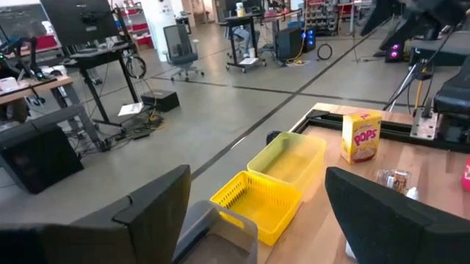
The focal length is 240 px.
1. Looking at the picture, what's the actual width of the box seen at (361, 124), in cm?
8 centimeters
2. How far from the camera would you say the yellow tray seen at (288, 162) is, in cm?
64 centimeters
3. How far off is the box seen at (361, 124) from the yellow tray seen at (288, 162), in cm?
20 centimeters
